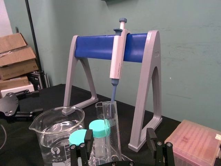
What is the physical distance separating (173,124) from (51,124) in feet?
1.15

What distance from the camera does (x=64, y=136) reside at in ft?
0.74

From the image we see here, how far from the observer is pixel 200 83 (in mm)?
614

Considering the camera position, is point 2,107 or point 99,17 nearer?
point 2,107

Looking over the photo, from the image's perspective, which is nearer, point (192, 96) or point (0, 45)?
point (192, 96)

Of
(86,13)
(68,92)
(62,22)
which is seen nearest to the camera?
(68,92)

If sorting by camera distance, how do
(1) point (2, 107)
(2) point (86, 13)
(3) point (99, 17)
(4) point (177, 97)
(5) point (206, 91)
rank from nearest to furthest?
(1) point (2, 107), (5) point (206, 91), (4) point (177, 97), (3) point (99, 17), (2) point (86, 13)

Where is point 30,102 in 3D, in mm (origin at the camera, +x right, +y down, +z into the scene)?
(-374, 78, 622)

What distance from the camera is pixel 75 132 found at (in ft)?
0.68

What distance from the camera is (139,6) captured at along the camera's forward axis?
707mm

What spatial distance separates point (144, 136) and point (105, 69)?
2.234ft

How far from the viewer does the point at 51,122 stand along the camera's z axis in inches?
11.14

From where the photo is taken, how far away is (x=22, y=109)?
55.6 centimetres

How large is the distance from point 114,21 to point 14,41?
1.33 meters

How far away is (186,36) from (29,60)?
1.71 meters

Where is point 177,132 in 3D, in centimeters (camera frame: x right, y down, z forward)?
(14.9, 10.8, 30.7)

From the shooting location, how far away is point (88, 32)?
100.7 centimetres

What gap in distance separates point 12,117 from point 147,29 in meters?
0.68

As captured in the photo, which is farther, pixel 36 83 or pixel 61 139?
pixel 36 83

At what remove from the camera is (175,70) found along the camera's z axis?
67.0 centimetres

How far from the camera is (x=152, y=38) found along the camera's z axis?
293 millimetres

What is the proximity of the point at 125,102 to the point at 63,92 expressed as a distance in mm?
415

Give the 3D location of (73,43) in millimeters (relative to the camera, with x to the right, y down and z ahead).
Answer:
(-130, -141, 462)
